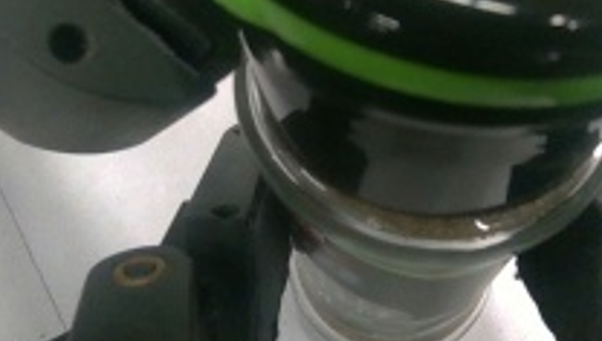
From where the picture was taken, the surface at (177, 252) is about 70 millimeters away.
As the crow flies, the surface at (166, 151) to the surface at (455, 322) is 82 millimeters.
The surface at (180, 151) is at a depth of 151 millimeters.
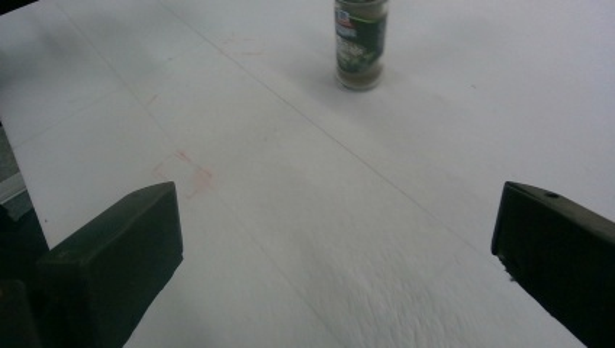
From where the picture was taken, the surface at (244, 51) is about 308 millimeters away.
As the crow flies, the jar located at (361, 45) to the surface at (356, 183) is 99 millimeters.
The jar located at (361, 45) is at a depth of 225 millimeters.
